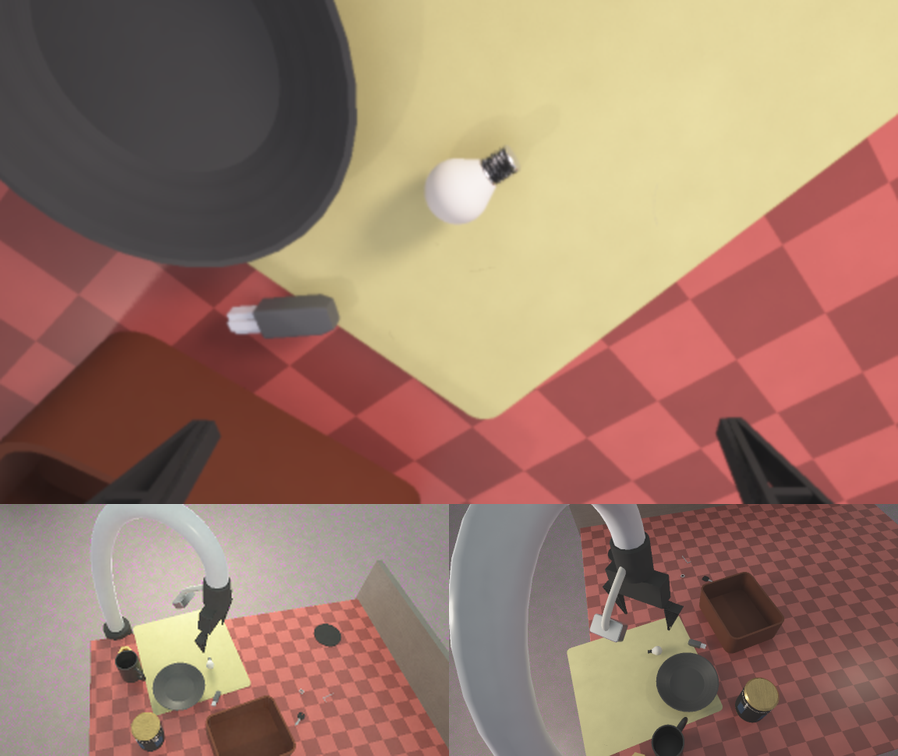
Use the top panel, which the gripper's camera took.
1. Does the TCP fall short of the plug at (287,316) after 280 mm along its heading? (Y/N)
N
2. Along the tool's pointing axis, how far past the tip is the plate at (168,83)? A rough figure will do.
147 mm
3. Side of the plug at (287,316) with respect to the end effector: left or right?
left
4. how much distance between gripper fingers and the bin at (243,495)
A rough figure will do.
209 mm
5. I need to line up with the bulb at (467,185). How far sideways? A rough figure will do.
8 mm to the left
